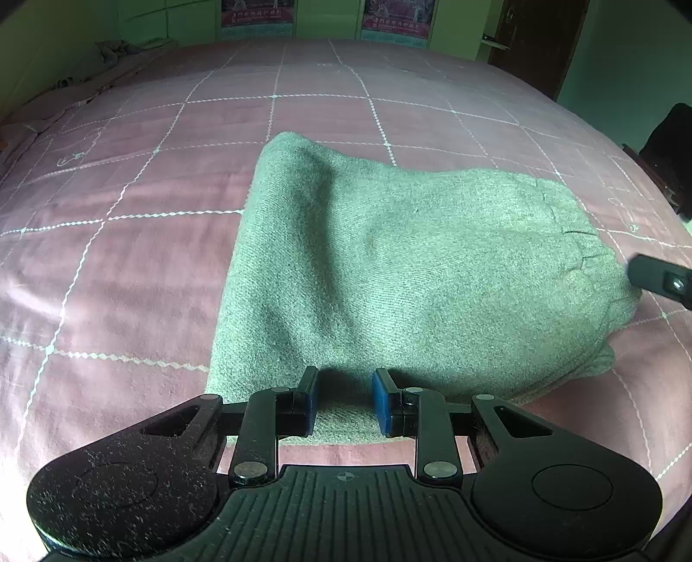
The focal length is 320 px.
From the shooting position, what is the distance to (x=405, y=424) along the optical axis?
10.5 cm

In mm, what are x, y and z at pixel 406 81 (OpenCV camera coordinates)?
(117, -473, 566)

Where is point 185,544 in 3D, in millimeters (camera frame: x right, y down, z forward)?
(-29, 42, 38)

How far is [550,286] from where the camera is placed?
188 millimetres

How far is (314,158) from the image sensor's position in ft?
0.846

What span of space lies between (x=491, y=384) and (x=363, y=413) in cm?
7.2

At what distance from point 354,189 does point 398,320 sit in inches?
4.88

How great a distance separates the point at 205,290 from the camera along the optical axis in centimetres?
21.5

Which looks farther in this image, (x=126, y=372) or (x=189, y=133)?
(x=189, y=133)

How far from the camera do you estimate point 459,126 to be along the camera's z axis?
429mm

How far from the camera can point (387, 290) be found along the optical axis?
185mm

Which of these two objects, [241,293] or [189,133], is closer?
[241,293]

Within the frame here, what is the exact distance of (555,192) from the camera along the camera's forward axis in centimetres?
24.4

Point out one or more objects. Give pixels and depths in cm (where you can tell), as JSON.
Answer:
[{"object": "grey pants", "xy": [411, 268], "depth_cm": 19.4}, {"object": "dark door", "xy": [536, 43]}, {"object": "pink quilted bed", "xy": [129, 259], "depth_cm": 22.2}, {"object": "dark chair", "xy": [670, 151]}]

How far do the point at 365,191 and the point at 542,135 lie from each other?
1.699ft

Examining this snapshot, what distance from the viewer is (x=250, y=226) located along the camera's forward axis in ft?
0.681

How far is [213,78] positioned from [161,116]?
0.710 ft

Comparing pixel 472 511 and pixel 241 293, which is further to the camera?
pixel 241 293
